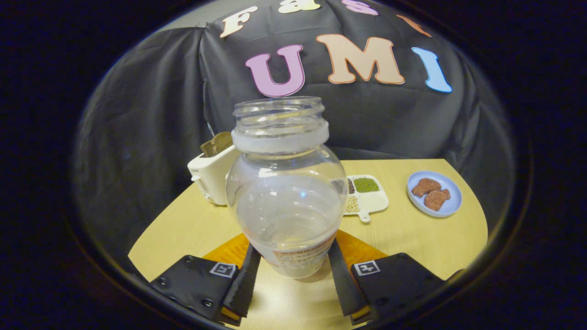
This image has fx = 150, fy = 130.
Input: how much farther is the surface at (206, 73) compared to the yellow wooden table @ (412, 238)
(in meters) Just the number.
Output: 0.436
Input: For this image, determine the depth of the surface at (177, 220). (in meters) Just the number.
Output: 0.353
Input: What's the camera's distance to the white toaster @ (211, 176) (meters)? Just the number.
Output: 0.357
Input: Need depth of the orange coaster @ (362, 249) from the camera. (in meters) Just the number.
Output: 0.093
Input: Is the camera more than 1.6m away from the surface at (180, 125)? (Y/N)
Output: N.
